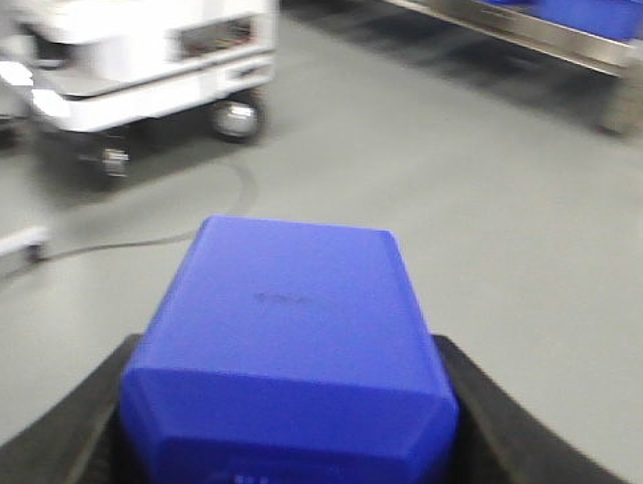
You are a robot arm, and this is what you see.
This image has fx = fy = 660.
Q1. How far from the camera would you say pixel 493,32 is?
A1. Its depth is about 2565 mm.

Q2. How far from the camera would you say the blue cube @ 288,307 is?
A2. Its depth is about 111 mm.

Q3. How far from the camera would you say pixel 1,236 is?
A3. Its depth is about 1760 mm.

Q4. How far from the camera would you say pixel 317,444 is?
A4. Its depth is about 84 mm.

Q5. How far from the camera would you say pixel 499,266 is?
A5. Its depth is about 1831 mm.

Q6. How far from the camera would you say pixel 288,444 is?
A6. Its depth is about 84 mm.

